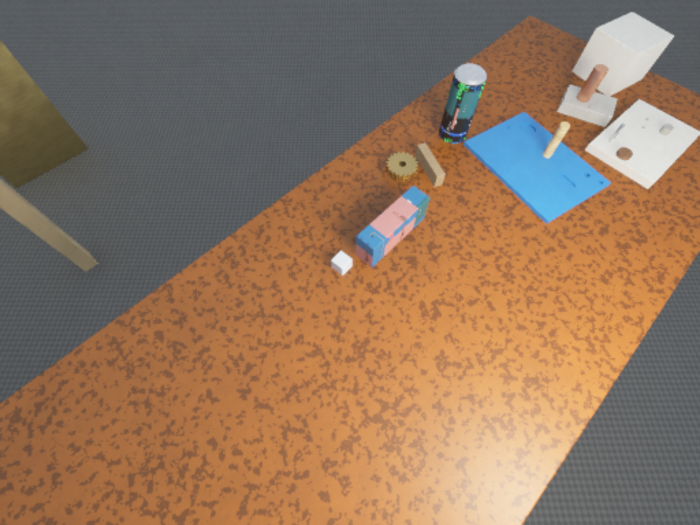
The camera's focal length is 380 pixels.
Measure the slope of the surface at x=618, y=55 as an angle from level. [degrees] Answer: 90 degrees
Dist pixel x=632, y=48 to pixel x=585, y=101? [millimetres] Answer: 115 mm
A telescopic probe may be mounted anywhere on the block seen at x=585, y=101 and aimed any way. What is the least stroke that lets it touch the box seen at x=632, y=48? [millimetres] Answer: 34 mm
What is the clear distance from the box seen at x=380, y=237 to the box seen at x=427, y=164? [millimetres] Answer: 65 mm
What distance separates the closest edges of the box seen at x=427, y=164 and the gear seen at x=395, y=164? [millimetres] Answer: 9 mm
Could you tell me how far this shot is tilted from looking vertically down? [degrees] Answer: 28 degrees
